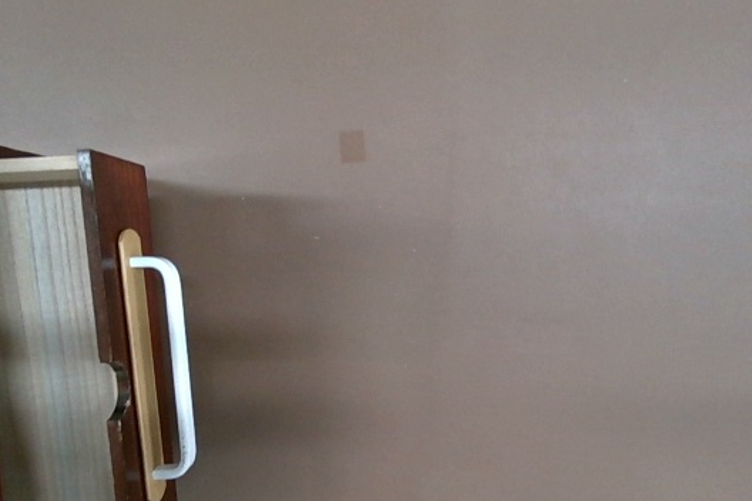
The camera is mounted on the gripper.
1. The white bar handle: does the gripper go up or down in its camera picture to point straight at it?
up
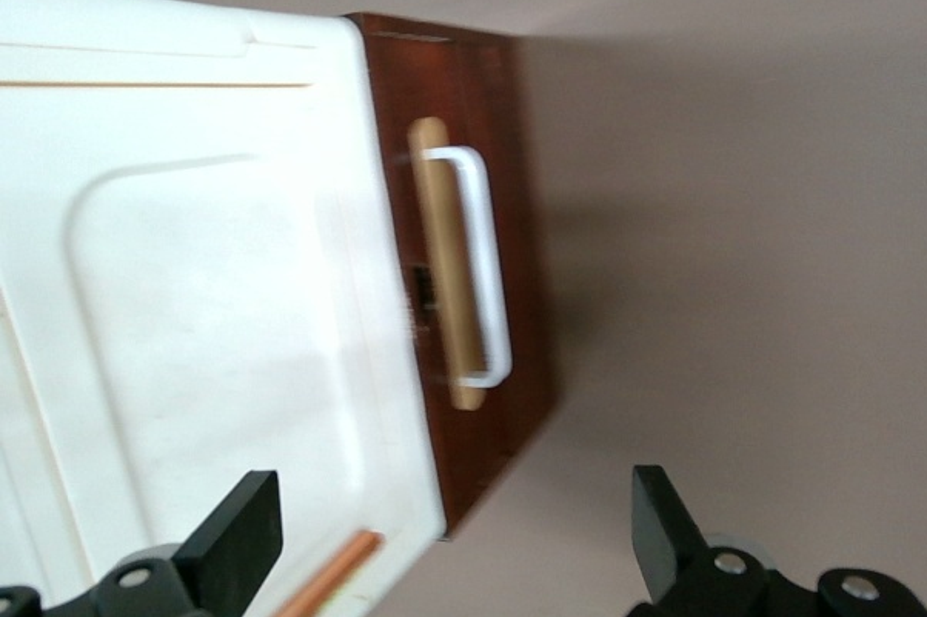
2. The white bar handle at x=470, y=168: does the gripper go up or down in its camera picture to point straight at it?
up
